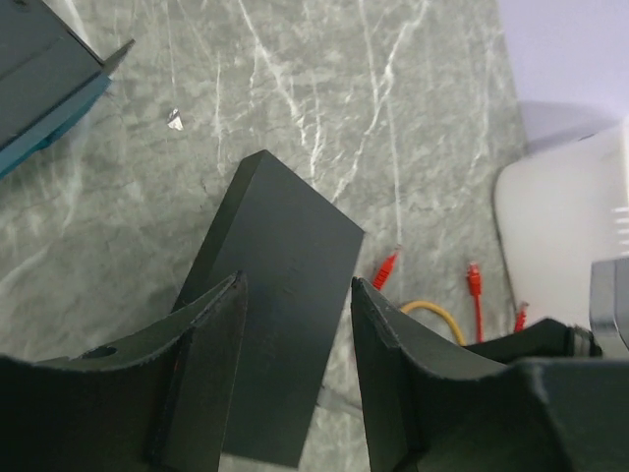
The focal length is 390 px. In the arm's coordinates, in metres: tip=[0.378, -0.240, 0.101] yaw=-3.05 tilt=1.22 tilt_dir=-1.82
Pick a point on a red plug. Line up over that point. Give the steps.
Red plug: at (475, 282)
Spot straight below the gripper: (194, 292)
Offset right in the picture ≈ 0.326 m
Offset up in the picture ≈ 0.028 m
Picture right, in the arm's axes = (cos(yaw), sin(yaw)) = (cos(-3.05), sin(-3.05)) = (-0.996, -0.091)
Picture up, in the arm's axes = (-sin(yaw), cos(yaw)) = (0.091, -0.996)
Move = offset right × picture right + offset up × picture up = 0.326 × (-0.996, -0.091) + 0.028 × (0.091, -0.996) = (-0.322, -0.058) m
New position = tip + move = (0.378, -0.240) + (-0.322, -0.058) = (0.056, -0.298) m
Length of the move = √((-0.322)² + (-0.058)²) = 0.327 m
Already lined up (within 0.02 m)? 0.327 ≥ 0.02, so no
